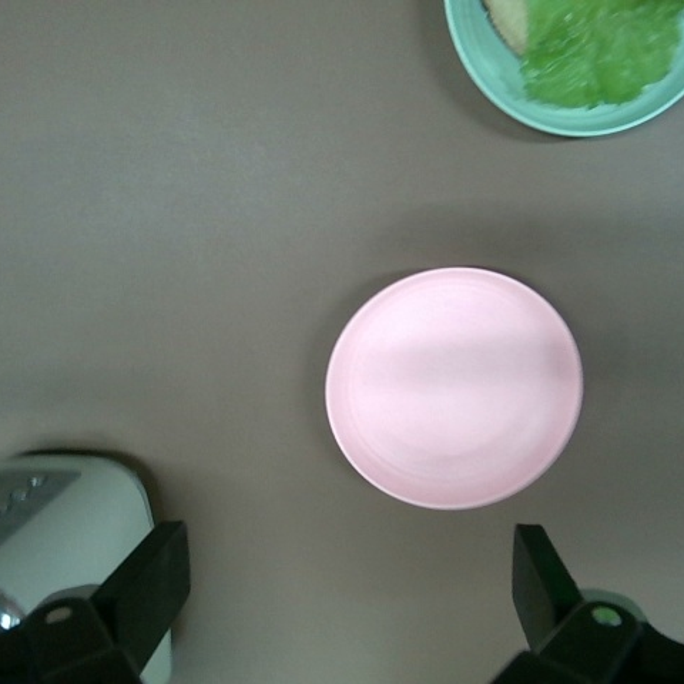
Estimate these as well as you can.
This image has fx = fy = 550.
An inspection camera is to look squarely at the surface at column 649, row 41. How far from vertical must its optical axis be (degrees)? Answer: 14
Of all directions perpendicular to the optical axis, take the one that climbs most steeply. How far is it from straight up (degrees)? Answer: 76
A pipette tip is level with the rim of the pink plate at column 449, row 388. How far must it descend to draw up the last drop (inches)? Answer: 0.7
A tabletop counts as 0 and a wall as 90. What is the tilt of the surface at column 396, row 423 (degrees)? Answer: 5
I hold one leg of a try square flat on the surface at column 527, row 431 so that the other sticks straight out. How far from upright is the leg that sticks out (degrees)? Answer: 21
